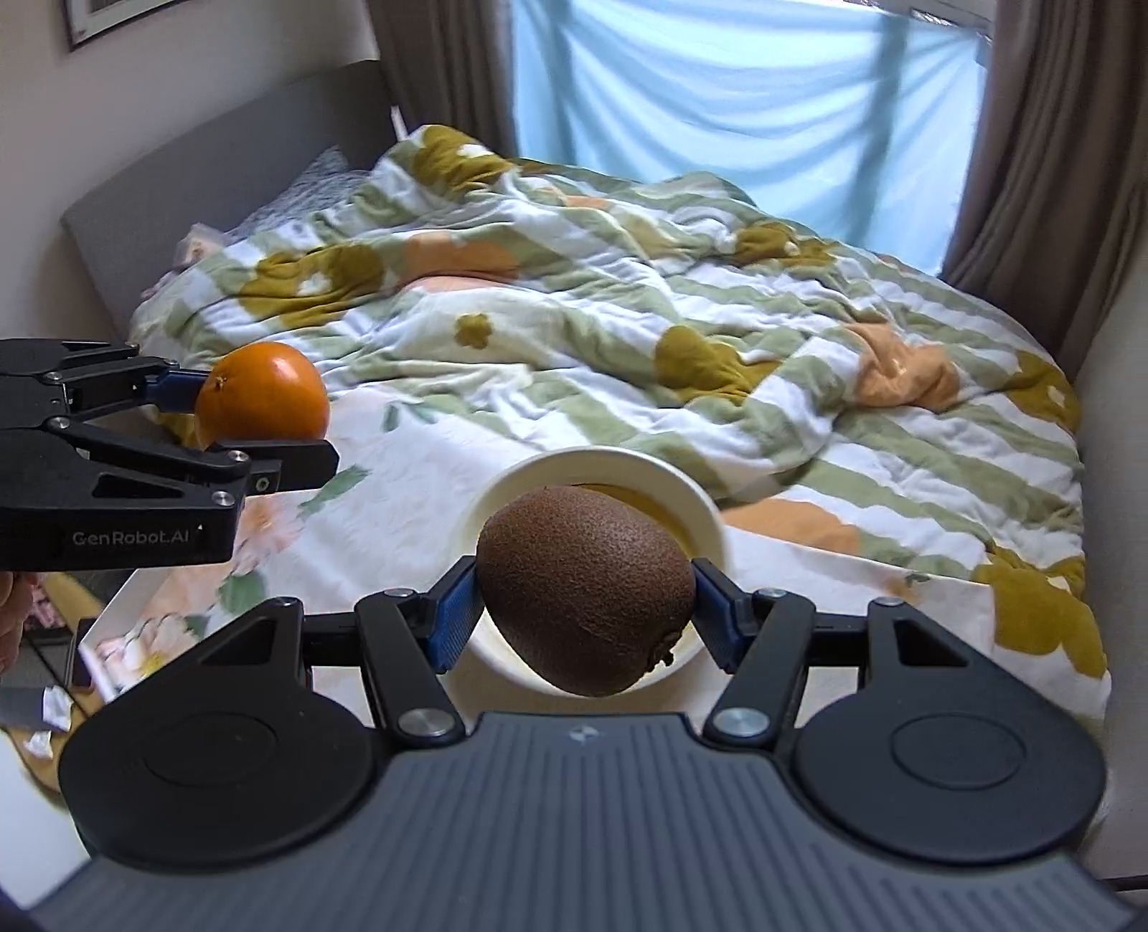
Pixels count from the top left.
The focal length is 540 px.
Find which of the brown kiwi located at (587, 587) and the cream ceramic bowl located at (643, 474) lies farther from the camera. The cream ceramic bowl
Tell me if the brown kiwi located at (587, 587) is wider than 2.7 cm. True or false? True
